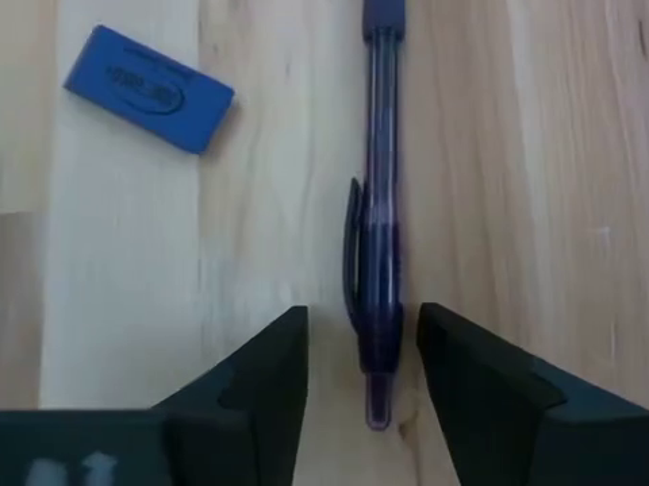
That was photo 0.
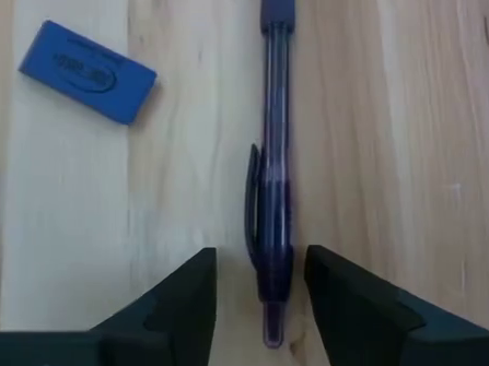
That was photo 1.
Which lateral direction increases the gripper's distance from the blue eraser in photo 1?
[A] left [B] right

B

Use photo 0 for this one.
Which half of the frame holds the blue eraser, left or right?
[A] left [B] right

A

